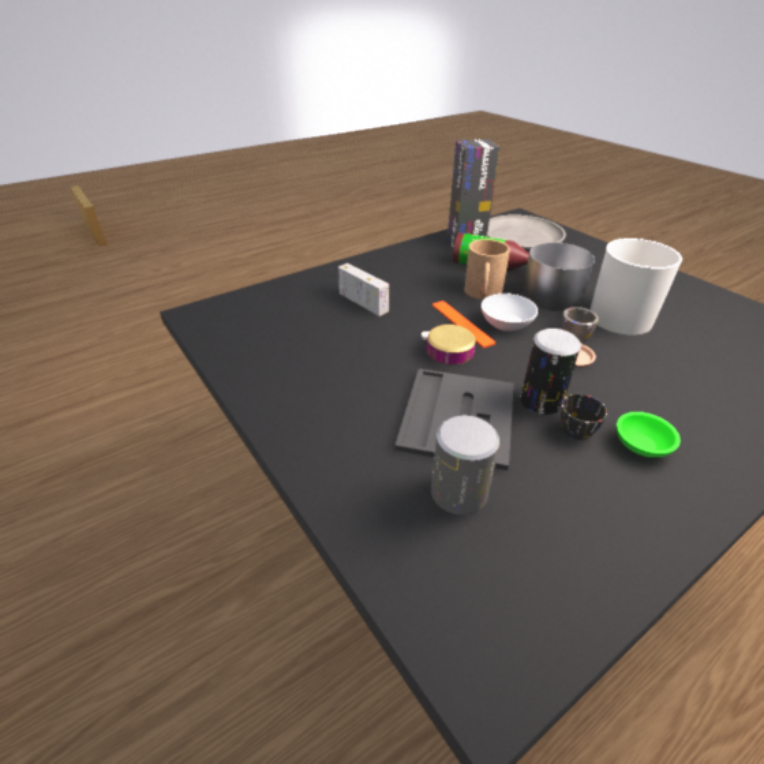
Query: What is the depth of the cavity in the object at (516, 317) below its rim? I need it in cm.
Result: approximately 3.3 centimeters
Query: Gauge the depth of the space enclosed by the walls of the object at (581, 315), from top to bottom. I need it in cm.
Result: approximately 4.3 centimeters
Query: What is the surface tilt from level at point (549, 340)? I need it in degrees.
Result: approximately 1 degree
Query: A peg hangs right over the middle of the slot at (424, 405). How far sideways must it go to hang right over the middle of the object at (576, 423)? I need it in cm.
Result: approximately 23.2 centimeters
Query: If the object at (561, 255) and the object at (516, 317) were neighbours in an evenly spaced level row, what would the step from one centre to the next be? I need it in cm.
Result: approximately 15.8 centimeters
